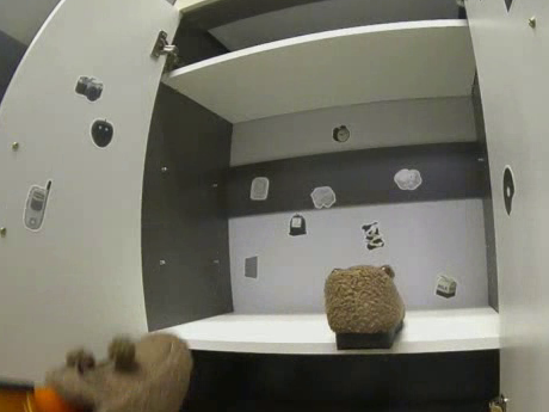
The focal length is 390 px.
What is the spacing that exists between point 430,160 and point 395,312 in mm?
420

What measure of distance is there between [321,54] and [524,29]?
372 mm

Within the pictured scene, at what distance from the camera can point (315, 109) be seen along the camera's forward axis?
77.0 cm

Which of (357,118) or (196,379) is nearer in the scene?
(196,379)

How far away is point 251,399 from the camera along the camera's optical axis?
25.36 inches

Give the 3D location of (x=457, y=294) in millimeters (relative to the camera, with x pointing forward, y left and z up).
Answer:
(605, -325, -179)

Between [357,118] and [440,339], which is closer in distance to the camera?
[440,339]

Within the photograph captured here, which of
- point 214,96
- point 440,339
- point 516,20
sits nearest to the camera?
point 516,20

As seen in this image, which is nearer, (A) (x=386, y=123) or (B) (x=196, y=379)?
(B) (x=196, y=379)

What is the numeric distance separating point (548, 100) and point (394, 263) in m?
0.528

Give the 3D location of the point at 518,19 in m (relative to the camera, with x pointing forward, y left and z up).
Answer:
(0.209, -0.158, 0.169)

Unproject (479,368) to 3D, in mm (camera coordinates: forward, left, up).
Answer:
(523, -337, -316)

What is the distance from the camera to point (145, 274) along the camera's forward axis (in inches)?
21.14

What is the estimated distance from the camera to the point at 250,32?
706 mm

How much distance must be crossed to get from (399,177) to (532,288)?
18.99 inches

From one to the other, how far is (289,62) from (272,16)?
0.180m

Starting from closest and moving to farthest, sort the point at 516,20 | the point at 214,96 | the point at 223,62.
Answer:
the point at 516,20
the point at 223,62
the point at 214,96

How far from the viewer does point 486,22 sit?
319 mm

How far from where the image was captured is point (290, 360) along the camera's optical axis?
64.9 cm

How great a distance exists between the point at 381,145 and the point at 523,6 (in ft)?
1.706

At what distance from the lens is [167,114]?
615mm

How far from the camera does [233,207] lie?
2.657 ft

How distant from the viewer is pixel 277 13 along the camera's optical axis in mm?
637
